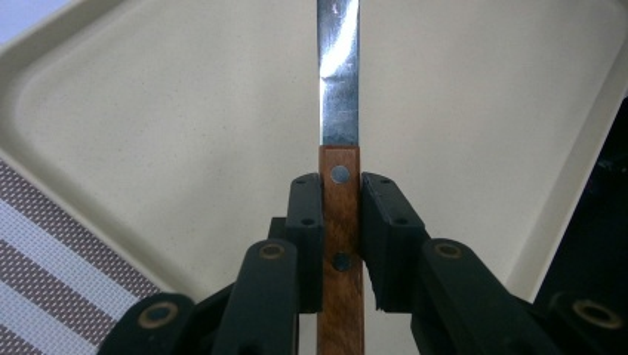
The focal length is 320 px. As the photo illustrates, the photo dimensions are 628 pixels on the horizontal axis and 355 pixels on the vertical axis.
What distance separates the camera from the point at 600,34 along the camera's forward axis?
254mm

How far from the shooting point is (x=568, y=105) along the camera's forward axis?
0.765 ft

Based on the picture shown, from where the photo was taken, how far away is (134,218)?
144mm

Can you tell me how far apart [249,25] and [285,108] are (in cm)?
5.2

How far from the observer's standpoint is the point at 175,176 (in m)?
0.153

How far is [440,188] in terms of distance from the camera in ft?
0.621

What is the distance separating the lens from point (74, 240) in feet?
0.462

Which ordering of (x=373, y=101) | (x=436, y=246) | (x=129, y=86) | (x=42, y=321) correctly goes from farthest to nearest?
(x=373, y=101) → (x=129, y=86) → (x=42, y=321) → (x=436, y=246)

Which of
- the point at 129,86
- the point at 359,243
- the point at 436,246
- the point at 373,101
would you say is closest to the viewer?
the point at 436,246

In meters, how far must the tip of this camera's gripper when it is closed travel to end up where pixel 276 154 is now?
0.065

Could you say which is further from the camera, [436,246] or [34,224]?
[34,224]

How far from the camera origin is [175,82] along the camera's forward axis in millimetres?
163

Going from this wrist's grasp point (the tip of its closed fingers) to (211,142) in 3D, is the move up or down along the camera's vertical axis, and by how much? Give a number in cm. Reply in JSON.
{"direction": "up", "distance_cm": 2.5}

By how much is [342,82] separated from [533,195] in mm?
179

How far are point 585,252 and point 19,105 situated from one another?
13.03 inches

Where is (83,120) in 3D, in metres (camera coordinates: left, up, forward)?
(0.107, 0.027, 0.148)

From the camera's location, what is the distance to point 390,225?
0.237 ft

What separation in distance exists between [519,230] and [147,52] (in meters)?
0.236

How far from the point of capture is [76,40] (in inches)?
6.02

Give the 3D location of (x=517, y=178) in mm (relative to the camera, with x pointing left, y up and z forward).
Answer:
(-132, 0, 207)

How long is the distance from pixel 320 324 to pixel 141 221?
99mm

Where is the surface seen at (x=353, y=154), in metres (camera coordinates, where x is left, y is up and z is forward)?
(-0.012, 0.007, 0.096)

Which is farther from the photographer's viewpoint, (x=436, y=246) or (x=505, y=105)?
(x=505, y=105)

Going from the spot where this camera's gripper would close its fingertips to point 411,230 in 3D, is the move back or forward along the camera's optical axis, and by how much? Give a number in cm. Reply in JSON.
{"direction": "back", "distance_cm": 4.2}

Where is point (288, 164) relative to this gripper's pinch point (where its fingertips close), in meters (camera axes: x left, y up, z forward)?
(0.023, 0.014, 0.055)

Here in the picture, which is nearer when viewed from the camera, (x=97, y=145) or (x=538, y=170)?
(x=97, y=145)
